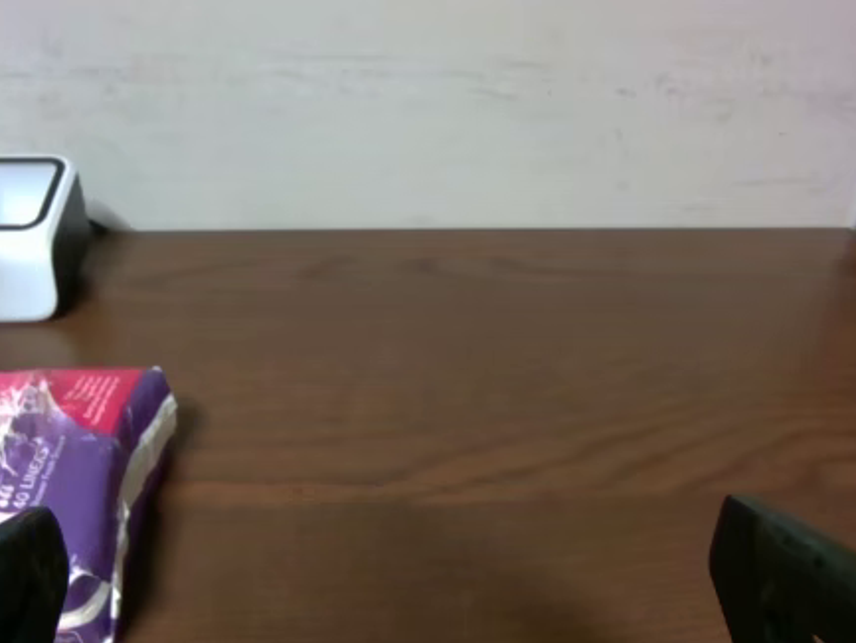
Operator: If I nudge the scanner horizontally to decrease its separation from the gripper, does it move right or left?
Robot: right
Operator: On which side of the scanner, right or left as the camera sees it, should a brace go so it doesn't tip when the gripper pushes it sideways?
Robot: left
